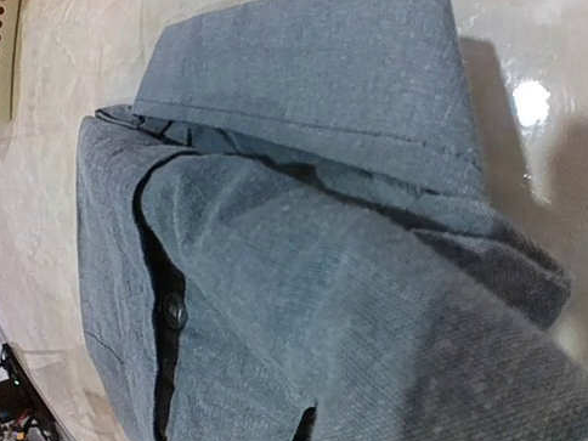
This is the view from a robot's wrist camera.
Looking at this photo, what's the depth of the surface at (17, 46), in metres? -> It's roughly 0.344 metres from the lens.
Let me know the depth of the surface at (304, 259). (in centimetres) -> It's 6.5 centimetres away.
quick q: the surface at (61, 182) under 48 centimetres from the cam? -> Yes.
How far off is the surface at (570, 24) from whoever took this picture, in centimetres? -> Roughly 8.6 centimetres.
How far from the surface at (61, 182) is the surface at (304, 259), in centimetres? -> I get 28.9 centimetres.
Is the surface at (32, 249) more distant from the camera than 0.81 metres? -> No.
